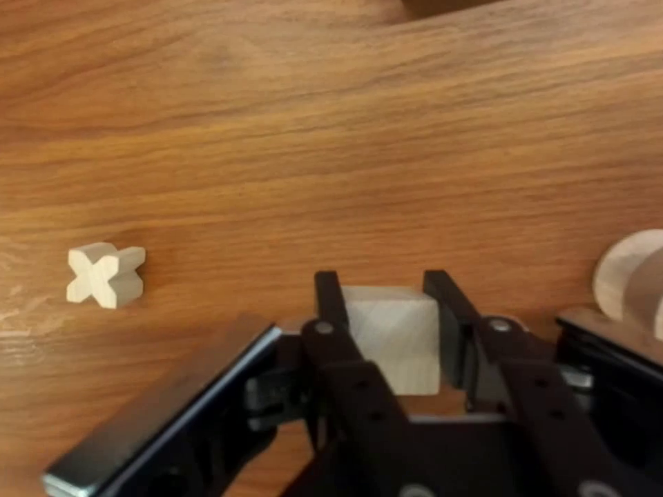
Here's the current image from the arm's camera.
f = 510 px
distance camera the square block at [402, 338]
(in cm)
15.6cm
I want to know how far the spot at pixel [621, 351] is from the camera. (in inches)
4.7in
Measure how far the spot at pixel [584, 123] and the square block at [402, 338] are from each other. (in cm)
11.8cm
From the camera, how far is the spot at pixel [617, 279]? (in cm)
19.5cm
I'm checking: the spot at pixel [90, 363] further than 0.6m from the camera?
Nope
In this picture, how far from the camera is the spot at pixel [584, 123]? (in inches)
8.0in
